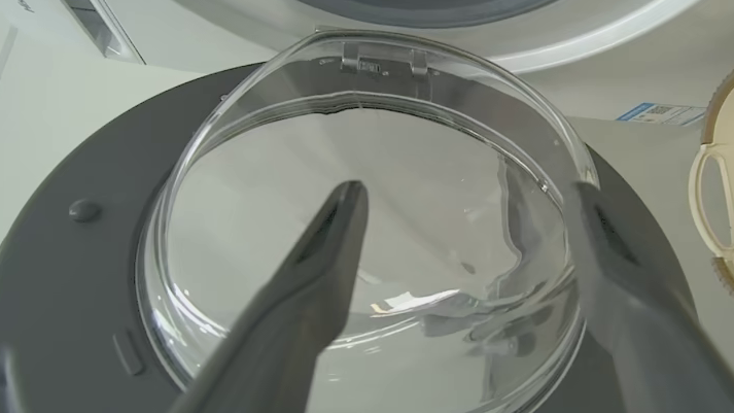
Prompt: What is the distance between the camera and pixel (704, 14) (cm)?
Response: 34.7 cm.

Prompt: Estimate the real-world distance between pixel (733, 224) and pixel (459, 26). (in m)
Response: approx 0.304 m

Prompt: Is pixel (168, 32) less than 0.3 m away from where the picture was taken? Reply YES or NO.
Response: NO

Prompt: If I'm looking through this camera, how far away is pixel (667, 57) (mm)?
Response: Roughly 408 mm.

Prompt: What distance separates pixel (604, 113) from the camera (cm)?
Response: About 52.8 cm.

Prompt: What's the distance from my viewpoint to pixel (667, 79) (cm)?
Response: 44.2 cm from the camera.

